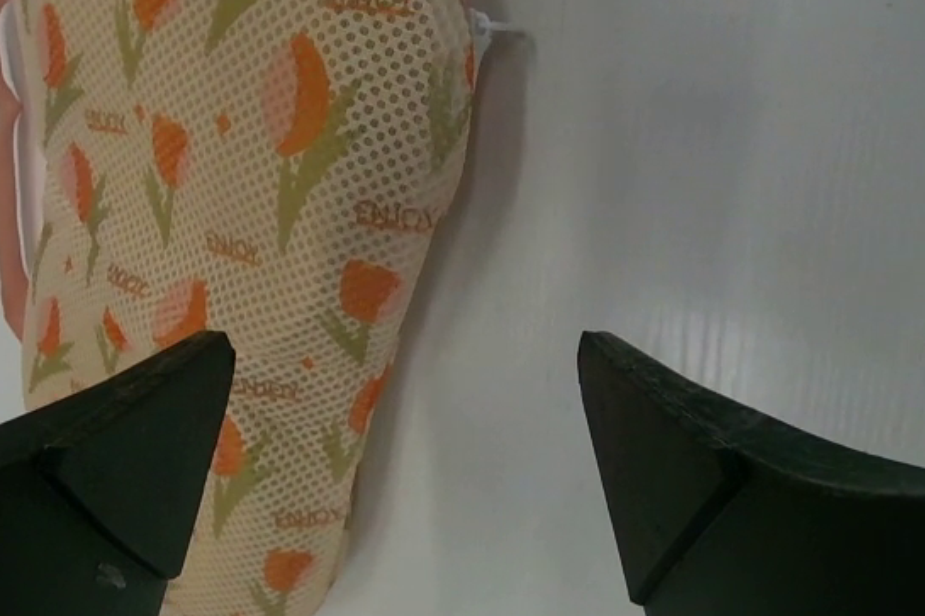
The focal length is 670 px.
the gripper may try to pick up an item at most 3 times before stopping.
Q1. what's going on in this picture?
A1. a cream mesh fabric item with orange tulips and the word enjoy printed on it lies on a pale surface, with two dark gripper fingers in front.

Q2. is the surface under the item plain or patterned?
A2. plain

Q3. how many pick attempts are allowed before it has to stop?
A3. 3 attempts

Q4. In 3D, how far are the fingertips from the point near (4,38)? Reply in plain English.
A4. About 25.6 centimeters.

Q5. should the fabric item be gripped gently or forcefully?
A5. gently

